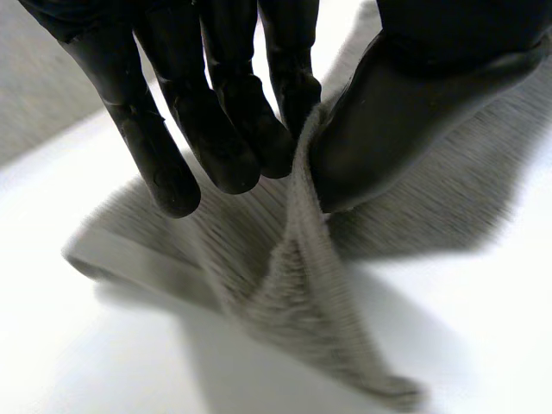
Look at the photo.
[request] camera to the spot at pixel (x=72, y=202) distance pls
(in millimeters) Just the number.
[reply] 442
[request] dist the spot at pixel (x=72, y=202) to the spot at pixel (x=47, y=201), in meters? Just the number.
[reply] 0.044
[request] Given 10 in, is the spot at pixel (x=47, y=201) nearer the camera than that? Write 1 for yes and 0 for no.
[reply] 0
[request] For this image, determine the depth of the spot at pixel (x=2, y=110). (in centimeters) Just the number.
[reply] 55.4
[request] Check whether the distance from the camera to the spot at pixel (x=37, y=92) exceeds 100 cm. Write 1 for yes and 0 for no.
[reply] 0
